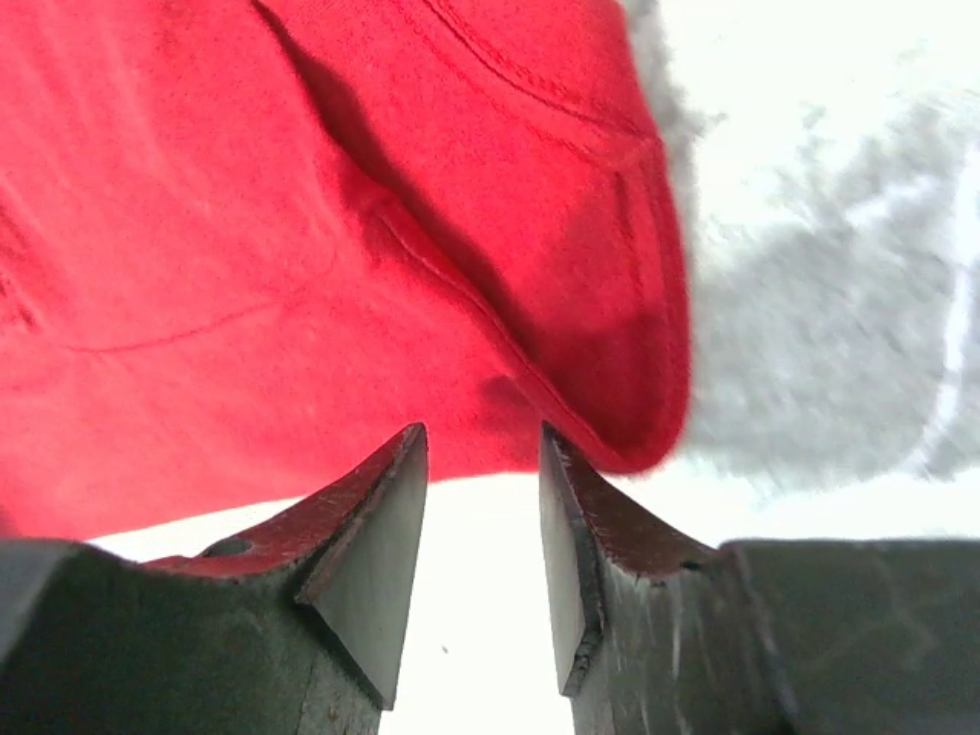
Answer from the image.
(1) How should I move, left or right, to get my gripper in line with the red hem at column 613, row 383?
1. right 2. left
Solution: 1. right
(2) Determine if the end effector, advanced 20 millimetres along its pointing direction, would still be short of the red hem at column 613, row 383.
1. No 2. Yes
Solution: 1. No
